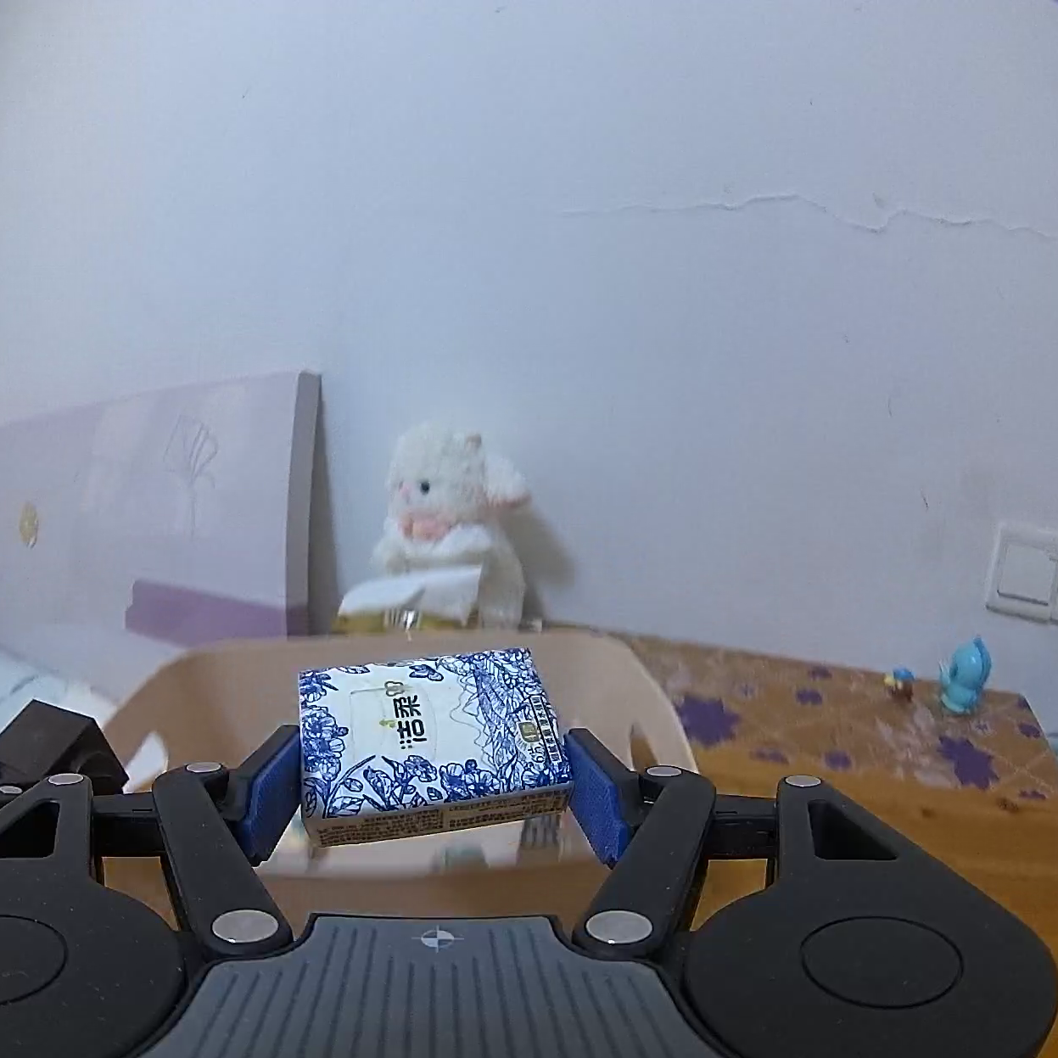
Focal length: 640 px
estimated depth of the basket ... 328 millimetres
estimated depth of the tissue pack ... 134 millimetres
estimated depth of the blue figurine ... 434 millimetres
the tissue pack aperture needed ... 56 millimetres
